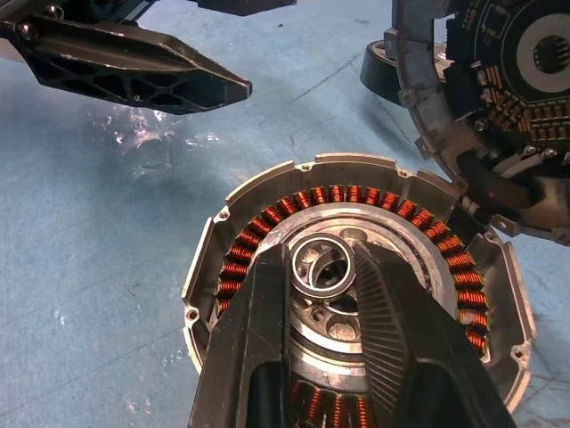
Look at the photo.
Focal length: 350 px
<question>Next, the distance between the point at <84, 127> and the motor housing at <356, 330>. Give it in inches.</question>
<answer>7.4</answer>
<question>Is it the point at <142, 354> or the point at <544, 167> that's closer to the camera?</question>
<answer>point at <544, 167></answer>
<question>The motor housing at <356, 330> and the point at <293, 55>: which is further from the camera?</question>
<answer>point at <293, 55></answer>
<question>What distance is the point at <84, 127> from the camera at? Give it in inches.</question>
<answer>7.9</answer>
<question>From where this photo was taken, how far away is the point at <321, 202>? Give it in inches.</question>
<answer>4.9</answer>
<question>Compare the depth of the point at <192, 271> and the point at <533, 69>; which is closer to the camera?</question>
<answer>point at <533, 69></answer>
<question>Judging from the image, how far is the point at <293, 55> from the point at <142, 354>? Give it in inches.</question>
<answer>7.8</answer>
